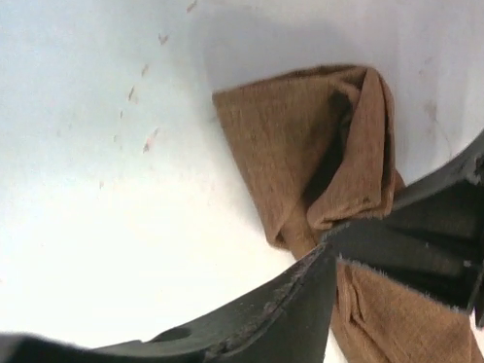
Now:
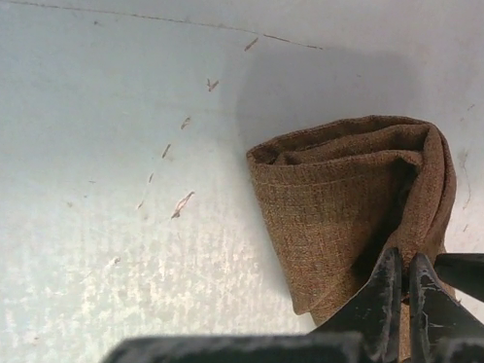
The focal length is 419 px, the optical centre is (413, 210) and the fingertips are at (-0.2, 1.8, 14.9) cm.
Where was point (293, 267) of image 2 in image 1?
[255, 190]
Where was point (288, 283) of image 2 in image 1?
[257, 211]
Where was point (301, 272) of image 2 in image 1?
[262, 194]
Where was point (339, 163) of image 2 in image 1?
[278, 86]
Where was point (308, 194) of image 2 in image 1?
[255, 114]
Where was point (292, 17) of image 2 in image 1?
out of view
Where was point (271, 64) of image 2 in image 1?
[213, 22]
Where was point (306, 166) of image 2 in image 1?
[251, 89]
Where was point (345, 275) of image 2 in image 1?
[299, 197]
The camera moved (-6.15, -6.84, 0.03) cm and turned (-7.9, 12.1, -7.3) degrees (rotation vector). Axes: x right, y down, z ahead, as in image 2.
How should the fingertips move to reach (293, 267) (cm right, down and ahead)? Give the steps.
Same point in image 1: (255, 190)
Lens distortion: small
With the camera's turn undone = (255, 190) rotated by (7.9, -12.1, 7.3) degrees = (147, 97)
Disparity in y = 97 − 267 = -170 px
Pixels from centre = 97 − 210 = -113 px
Depth = (focal length × move down − pixels from centre × move ahead) / disparity = (419 × (-6.84) − (-113) × 0.03) / (-170) = (-2865.96 − (-3.39)) / (-170) = -2862.57 / (-170) = 16.8 cm
Right of the camera = (x − centre x) × depth / focal length = (293 − 413) × 16.8 / 419 = -4.8 cm
Down from the camera = (y − centre y) × depth / focal length = (267 − 210) × 16.8 / 419 = 2.3 cm
Offset = (right, down, depth) − fingertips = (-4.8, 2.3, 16.8) − (-0.2, 1.8, 14.9) = (-4.6, 0.5, 1.9) cm
Between the fingers? no
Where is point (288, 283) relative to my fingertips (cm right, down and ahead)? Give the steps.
Same point in image 1: (257, 211)
Lens distortion: small
With the camera's turn undone = (257, 211) rotated by (7.9, -12.1, 7.3) degrees = (148, 121)
Disparity in y = 121 − 283 = -162 px
Pixels from centre = 121 − 210 = -89 px
Depth = (focal length × move down − pixels from centre × move ahead) / disparity = (419 × (-6.84) − (-89) × 0.03) / (-162) = (-2865.96 − (-2.67)) / (-162) = -2863.29 / (-162) = 17.7 cm
Right of the camera = (x − centre x) × depth / focal length = (288 − 413) × 17.7 / 419 = -5.3 cm
Down from the camera = (y − centre y) × depth / focal length = (283 − 210) × 17.7 / 419 = 3.1 cm
Offset = (right, down, depth) − fingertips = (-5.3, 3.1, 17.7) − (-0.2, 1.8, 14.9) = (-5.1, 1.3, 2.8) cm
Between the fingers? no
